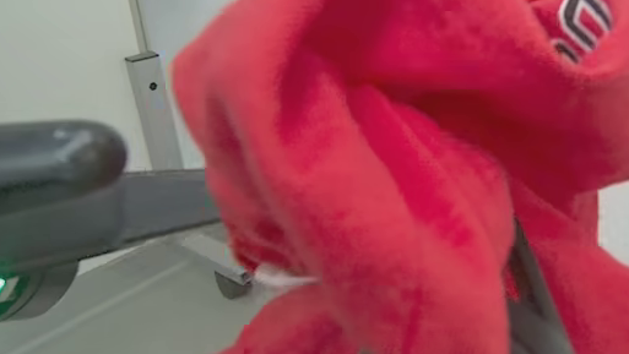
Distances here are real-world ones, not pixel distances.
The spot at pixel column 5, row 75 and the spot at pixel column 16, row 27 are 6.3 centimeters apart.
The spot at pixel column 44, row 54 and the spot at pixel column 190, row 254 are 39.5 centimeters apart.
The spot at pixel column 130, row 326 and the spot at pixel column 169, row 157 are 27.1 centimeters apart.
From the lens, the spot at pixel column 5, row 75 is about 88.2 centimeters away.
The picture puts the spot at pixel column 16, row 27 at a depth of 87.7 centimeters.
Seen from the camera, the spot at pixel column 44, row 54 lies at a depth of 90.7 centimeters.
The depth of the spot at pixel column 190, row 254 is 112.5 centimeters.
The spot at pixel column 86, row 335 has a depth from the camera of 102.3 centimeters.
